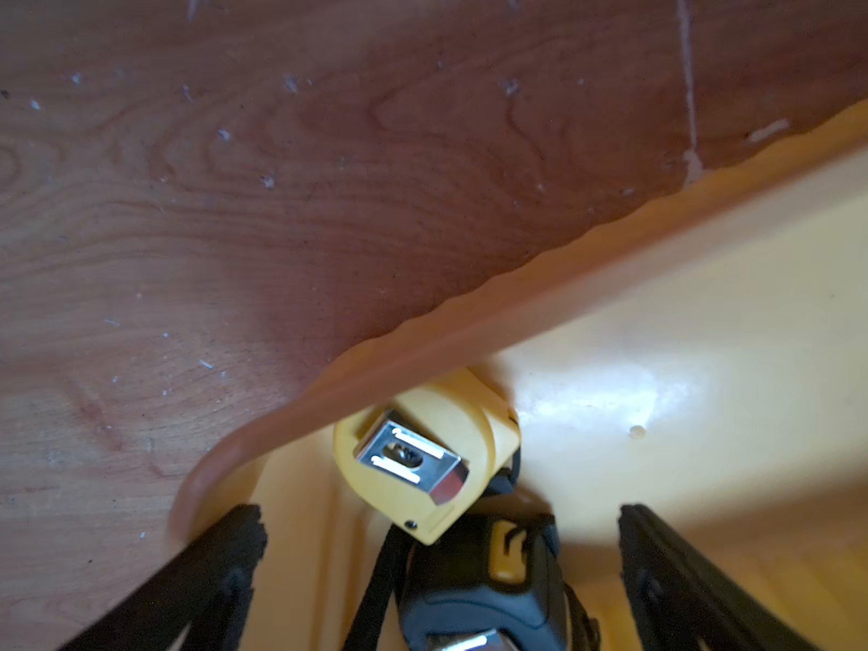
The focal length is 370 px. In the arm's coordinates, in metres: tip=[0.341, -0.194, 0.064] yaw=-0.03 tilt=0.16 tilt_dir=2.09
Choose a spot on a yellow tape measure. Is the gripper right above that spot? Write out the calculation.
Yellow tape measure: pixel (427, 457)
Spot straight below the gripper: (437, 465)
Error right in the image: about -0.003 m
Error up in the image: about 0.002 m
Image right, in the arm's axes = (cos(yaw), sin(yaw)) = (cos(-0.03), sin(-0.03)) = (1.000, -0.030)
Image up, in the arm's axes = (-sin(yaw), cos(yaw)) = (0.030, 1.000)
Move = error right * image right + error up * image up = -0.003 * (1.000, -0.030) + 0.002 * (0.030, 1.000) = (-0.003, 0.002) m
New position = tip + move = (0.341, -0.194) + (-0.003, 0.002) = (0.338, -0.192) m
Distance to move = sqrt((-0.003)^2 + 0.002^2) = 0.004 m
Lined up (within 0.02 m)? 0.004 < 0.02, so yes
